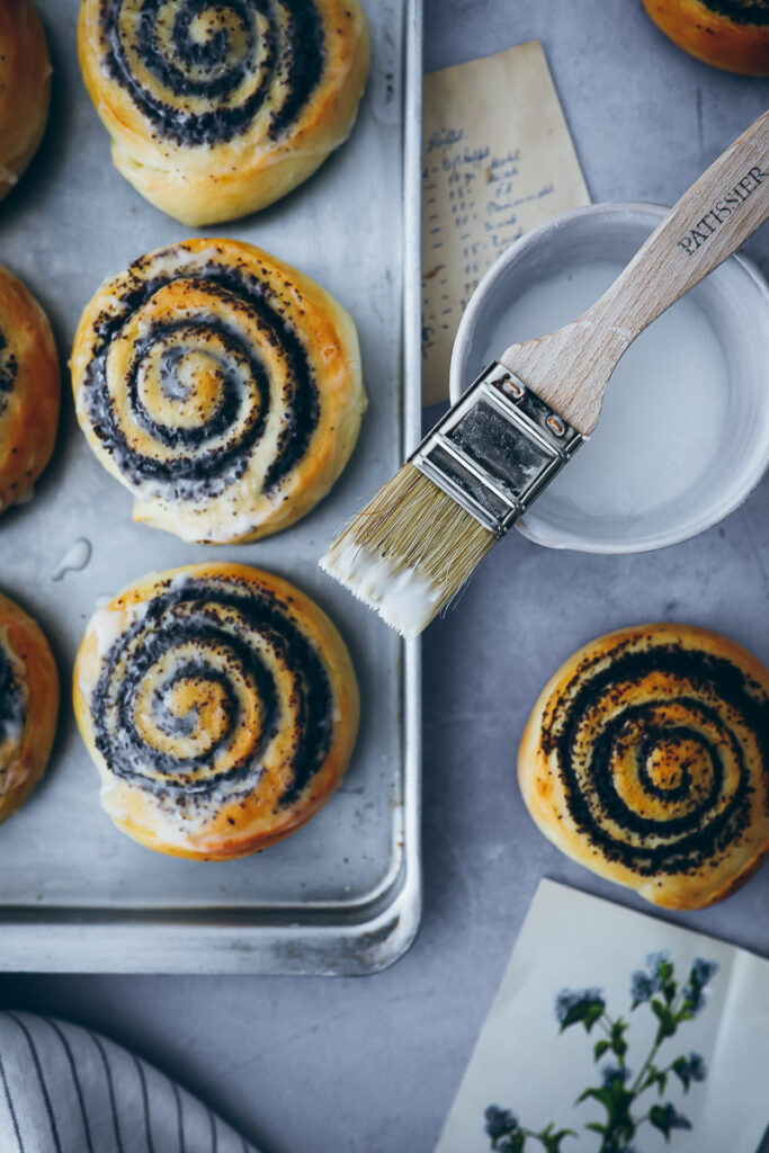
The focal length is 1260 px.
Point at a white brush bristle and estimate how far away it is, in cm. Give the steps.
Pixel: (409, 553)
Endpoints: (359, 598), (457, 505)
Size in the image = √((457 − 359)² + (598 − 505)²) = 135 px
Physical size ≈ 4.1 cm
Depth = focal length × physical size ÷ size in the image = 1260 × 4.1 ÷ 135 = 38.3 cm
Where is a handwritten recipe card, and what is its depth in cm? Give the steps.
Pixel: (484, 182)
Endpoints: (426, 403), (526, 44)
Size in the image = √((526 − 426)² + (403 − 44)²) = 373 px
Physical size ≈ 14.0 cm
Depth = focal length × physical size ÷ size in the image = 1260 × 14.0 ÷ 373 = 47.3 cm
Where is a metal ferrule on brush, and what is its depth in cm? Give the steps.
Pixel: (497, 448)
Endpoints: (453, 499), (538, 398)
Size in the image = √((538 − 453)² + (499 − 398)²) = 132 px
Physical size ≈ 3.9 cm
Depth = focal length × physical size ÷ size in the image = 1260 × 3.9 ÷ 132 = 37.2 cm
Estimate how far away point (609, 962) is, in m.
0.474
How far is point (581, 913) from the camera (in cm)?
47.4
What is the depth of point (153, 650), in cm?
43.3
